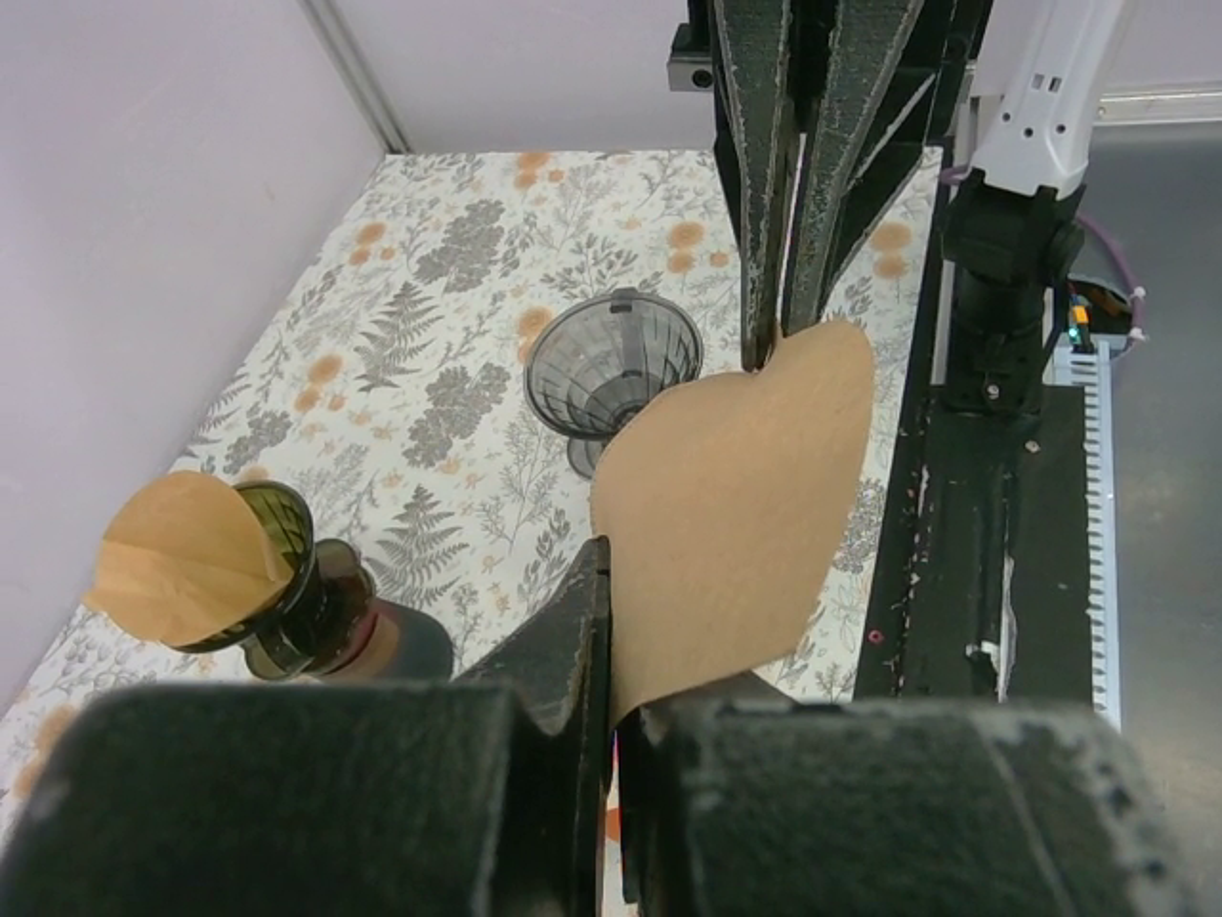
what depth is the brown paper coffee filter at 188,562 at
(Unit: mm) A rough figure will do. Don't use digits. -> four hundred thirty-eight millimetres
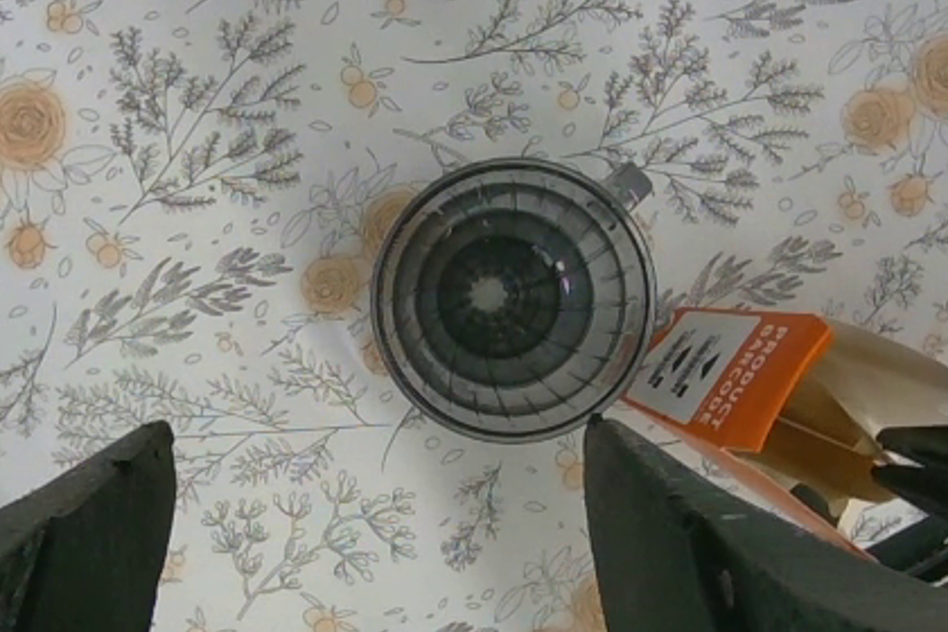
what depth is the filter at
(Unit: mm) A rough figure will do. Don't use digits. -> four hundred one millimetres
